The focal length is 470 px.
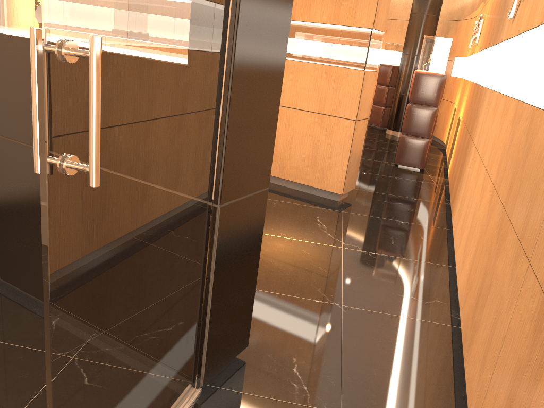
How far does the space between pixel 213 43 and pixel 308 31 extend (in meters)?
3.74

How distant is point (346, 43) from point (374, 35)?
29 cm

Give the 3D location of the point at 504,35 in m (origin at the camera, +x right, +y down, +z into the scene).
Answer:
(1.98, -1.44, 4.01)

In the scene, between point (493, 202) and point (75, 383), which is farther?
point (493, 202)

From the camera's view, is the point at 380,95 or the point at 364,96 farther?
the point at 380,95

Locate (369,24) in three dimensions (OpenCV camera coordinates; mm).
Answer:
(973, -1790, 4703)

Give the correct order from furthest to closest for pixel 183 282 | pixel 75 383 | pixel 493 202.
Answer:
pixel 493 202
pixel 183 282
pixel 75 383

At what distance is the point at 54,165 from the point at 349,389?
73.9 inches

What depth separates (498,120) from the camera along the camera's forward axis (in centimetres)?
329

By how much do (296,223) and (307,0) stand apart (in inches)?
93.7

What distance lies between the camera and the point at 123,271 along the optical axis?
1.36 meters

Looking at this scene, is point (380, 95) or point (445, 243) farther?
point (380, 95)

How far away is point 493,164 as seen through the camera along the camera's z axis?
10.0ft

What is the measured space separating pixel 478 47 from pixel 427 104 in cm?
103

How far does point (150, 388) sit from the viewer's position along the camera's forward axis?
5.59 feet

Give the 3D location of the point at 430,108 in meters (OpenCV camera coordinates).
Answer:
(2.41, -1.45, 7.15)

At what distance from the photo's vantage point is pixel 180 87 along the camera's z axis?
1.45 meters

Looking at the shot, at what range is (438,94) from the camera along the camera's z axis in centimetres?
706

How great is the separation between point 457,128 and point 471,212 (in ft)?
13.8

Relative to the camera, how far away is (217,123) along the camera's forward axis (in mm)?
1755

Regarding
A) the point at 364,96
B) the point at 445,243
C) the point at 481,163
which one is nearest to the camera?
the point at 481,163

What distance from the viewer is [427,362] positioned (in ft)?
8.68

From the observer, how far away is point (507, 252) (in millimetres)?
2099
